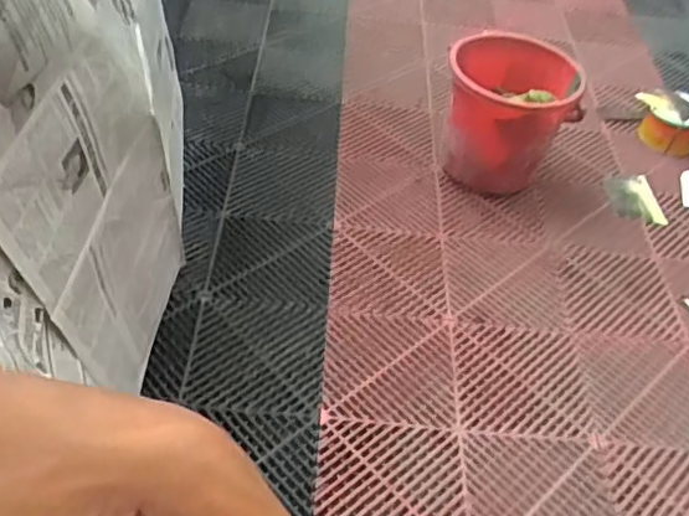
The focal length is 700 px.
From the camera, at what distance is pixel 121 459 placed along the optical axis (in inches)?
9.66

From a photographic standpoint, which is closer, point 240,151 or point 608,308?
point 608,308

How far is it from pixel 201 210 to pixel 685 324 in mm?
885

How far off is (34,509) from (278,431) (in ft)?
2.46

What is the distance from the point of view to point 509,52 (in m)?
1.47

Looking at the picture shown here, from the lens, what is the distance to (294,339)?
1.09 meters

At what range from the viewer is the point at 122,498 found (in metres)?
0.24

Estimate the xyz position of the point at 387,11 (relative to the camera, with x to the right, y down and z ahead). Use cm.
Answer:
(12.1, -68.9, 196.7)

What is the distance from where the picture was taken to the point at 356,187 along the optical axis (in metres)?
1.39

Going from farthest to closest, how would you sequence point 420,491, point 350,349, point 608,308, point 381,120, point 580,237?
point 381,120
point 580,237
point 608,308
point 350,349
point 420,491

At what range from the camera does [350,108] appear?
1.59 meters

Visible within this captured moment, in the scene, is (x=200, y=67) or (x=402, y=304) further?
(x=200, y=67)

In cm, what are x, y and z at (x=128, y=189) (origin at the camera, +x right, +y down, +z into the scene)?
(-22.6, -7.2, 73.2)

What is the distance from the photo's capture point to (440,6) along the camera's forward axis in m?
1.99

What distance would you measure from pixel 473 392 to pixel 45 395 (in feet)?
2.87

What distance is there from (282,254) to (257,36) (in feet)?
2.62

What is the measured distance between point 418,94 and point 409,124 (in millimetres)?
135

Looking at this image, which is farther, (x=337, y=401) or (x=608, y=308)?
(x=608, y=308)

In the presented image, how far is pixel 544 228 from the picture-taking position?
53.29 inches

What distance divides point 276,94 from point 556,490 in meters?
1.03

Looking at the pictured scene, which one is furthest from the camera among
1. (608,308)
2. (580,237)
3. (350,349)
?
(580,237)

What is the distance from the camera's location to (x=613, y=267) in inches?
51.18

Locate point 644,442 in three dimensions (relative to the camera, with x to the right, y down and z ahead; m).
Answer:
(0.435, 0.267, 1.021)
